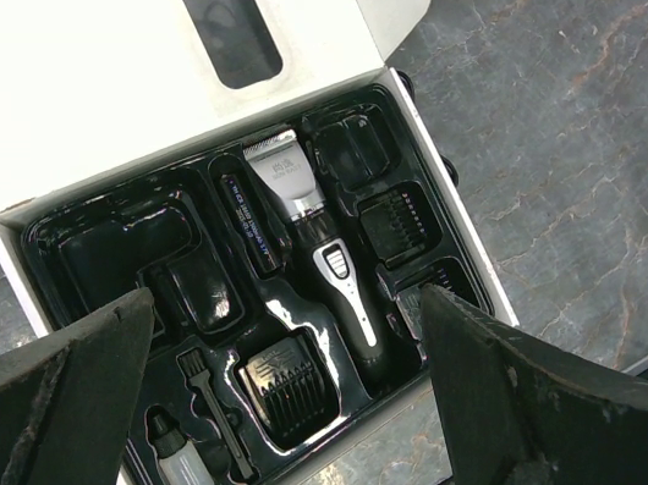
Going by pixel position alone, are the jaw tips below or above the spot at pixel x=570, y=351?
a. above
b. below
a. above

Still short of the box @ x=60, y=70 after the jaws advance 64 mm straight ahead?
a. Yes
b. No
a. Yes

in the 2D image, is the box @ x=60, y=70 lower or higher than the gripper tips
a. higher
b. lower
a. higher

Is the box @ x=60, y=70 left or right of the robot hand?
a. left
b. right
a. left

